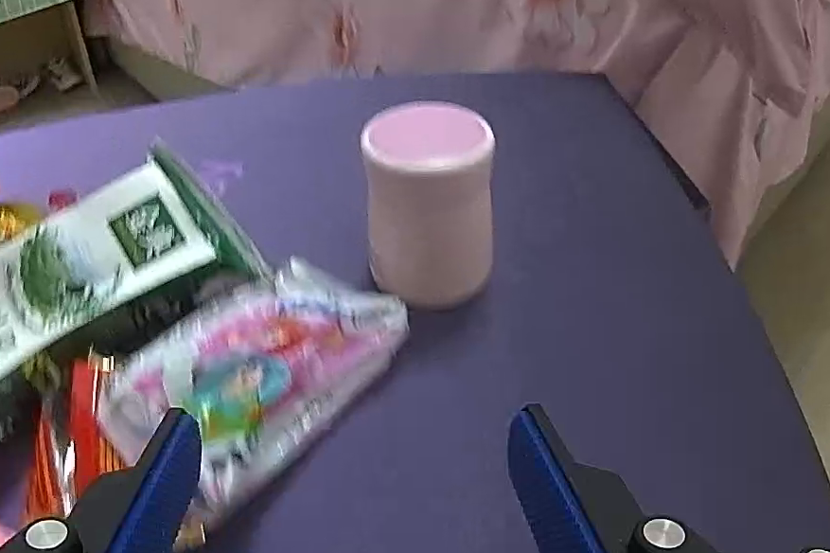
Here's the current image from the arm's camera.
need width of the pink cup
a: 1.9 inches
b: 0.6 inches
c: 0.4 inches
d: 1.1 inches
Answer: a
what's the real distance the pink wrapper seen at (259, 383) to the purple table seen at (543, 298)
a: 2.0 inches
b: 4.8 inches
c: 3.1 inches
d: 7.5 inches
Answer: b
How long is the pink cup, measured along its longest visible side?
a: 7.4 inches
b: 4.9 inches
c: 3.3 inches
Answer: c
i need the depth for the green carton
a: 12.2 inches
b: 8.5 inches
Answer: b
